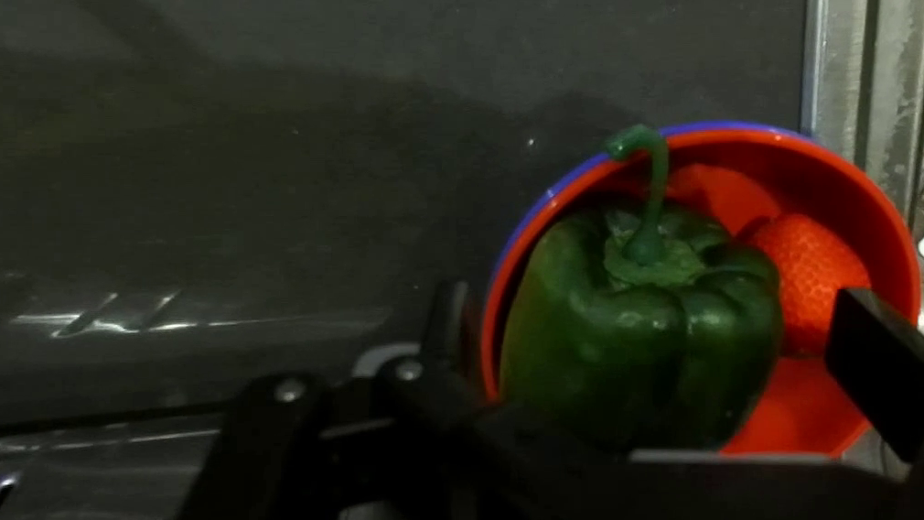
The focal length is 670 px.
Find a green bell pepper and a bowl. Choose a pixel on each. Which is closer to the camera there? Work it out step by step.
Green bell pepper: pixel (641, 340), depth ≈ 16.9 cm
Bowl: pixel (808, 419), depth ≈ 22.5 cm
Compare the depths: 16.9 < 22.5
Closer to the camera: green bell pepper
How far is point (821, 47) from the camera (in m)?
0.23
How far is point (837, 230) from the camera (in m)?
0.21
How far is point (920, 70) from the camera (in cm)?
23.2
